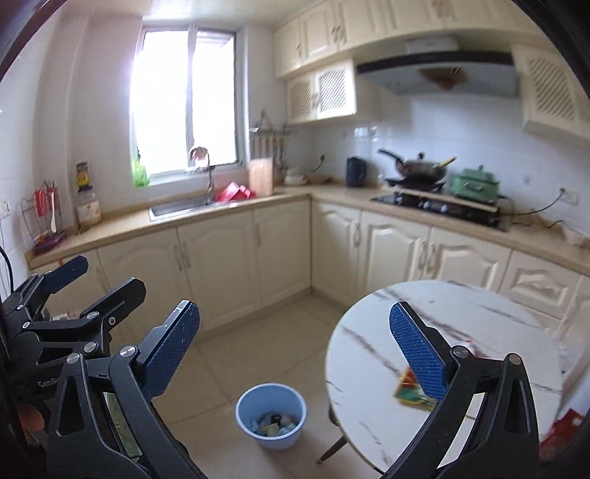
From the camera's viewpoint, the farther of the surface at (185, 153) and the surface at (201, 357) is the surface at (185, 153).
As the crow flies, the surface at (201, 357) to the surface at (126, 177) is 48.3 in.
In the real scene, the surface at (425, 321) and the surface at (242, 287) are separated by 42.8 in, point to point.
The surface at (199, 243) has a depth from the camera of 42.4 in.
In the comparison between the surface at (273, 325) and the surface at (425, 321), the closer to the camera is the surface at (425, 321).
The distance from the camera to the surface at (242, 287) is 51.8 in.
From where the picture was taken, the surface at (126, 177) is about 46.2 in away.
